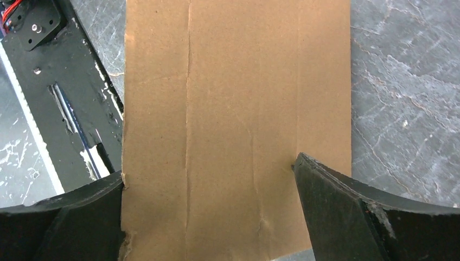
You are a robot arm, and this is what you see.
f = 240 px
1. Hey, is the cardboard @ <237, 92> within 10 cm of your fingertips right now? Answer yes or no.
yes
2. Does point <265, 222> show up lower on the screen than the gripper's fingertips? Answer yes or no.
yes
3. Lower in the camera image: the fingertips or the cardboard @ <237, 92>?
the fingertips
